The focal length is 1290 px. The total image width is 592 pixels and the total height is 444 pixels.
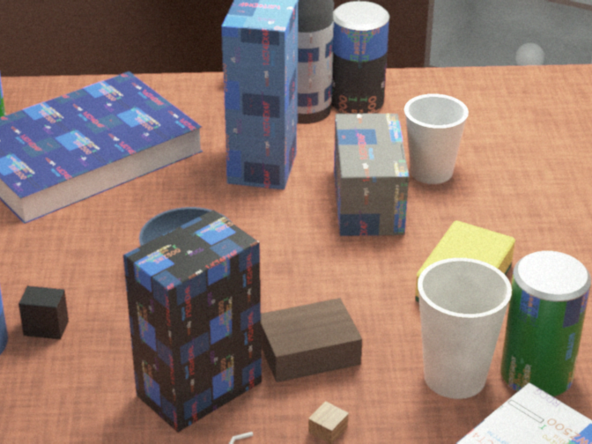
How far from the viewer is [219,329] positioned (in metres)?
1.093

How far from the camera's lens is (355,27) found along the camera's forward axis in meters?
1.468

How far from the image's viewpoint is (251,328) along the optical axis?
112.2 cm

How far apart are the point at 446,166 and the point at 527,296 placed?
343 millimetres

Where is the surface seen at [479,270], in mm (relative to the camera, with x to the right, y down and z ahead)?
(163, 43, 1146)

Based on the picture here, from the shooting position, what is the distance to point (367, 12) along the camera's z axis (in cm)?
149.2

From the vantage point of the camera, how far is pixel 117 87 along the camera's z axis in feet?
5.004

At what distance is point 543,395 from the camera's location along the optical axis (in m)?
1.072

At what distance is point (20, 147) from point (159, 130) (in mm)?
155

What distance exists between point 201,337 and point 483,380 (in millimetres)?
262

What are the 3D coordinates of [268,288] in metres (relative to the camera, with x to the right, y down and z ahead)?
(-0.028, 0.066, 1.280)

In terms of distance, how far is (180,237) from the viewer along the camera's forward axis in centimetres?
107.8

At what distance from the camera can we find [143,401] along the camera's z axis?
1149mm

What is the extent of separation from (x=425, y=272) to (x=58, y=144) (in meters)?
0.497

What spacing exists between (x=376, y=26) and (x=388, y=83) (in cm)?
14.3

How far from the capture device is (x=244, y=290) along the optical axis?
109.1 centimetres

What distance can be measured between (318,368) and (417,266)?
0.621 ft

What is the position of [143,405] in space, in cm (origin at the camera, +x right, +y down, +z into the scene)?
(-13.6, 16.4, 114.7)
